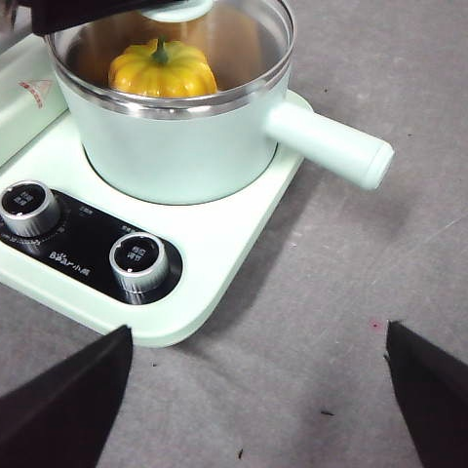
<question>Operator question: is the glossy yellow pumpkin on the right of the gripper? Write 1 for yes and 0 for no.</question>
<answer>0</answer>
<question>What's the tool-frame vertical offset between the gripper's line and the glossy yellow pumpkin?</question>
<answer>Should be 6.7 cm up.</answer>
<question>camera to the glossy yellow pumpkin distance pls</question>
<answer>Estimated at 32.1 cm.</answer>
